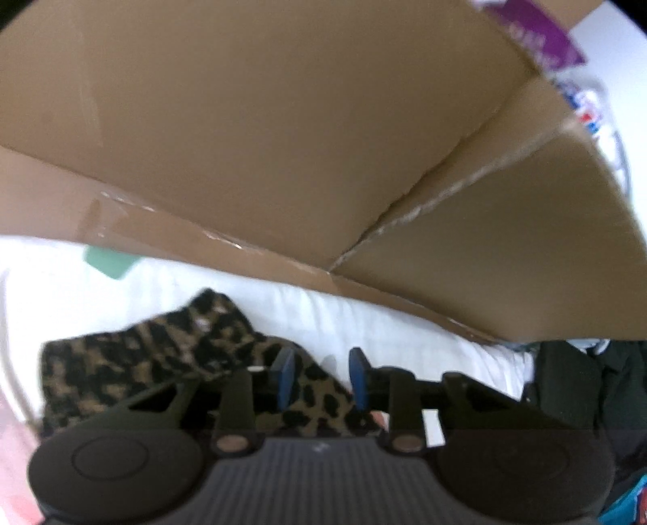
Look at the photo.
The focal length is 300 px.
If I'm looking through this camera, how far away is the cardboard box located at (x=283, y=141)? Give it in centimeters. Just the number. 13.2
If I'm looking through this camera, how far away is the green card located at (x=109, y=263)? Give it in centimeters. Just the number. 17.2
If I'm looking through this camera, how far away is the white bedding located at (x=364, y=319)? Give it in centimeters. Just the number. 22.7
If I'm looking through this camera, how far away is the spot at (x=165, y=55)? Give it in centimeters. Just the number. 8.9
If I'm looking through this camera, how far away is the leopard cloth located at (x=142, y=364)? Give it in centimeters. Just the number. 14.0
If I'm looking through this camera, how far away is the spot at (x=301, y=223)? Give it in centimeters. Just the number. 18.7
